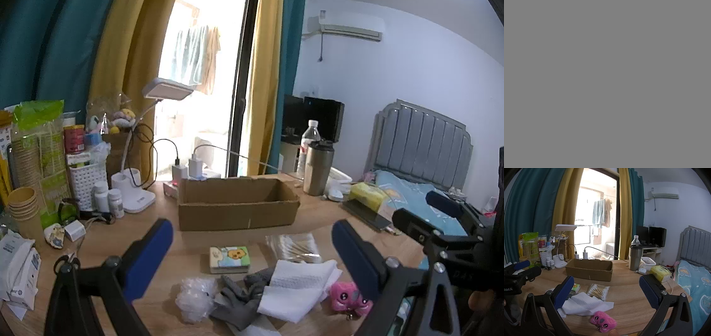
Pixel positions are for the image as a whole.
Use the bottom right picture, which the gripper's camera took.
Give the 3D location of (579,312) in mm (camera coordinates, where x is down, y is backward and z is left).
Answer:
(178, -178, 79)

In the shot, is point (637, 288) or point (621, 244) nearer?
point (637, 288)

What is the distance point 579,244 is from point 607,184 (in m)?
2.058

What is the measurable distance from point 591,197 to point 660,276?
215.5cm

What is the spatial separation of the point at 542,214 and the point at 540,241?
1.168ft

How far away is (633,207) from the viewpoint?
1.094 metres

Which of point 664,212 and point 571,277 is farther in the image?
point 664,212

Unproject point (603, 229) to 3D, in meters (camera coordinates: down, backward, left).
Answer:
(-0.594, -1.974, 0.082)

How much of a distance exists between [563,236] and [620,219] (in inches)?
32.32

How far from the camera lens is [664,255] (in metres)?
1.714

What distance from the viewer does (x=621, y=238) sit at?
114.0 centimetres

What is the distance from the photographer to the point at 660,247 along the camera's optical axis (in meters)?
1.515

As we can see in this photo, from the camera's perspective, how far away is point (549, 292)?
0.060 m

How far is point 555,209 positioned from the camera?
22.66 inches

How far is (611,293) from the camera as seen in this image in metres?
0.311

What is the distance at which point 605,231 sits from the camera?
196.4 cm

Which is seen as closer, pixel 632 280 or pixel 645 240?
pixel 632 280
